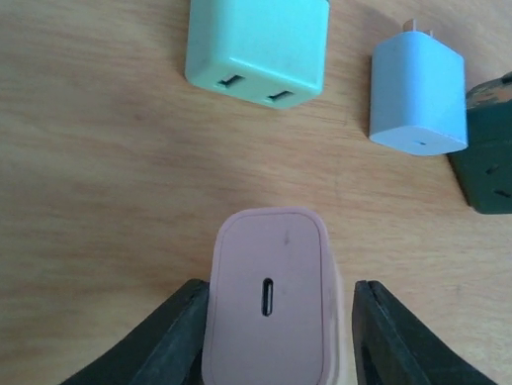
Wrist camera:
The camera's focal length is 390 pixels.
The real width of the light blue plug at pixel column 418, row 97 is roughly 42 mm.
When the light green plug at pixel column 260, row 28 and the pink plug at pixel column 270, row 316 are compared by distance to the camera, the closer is the pink plug.
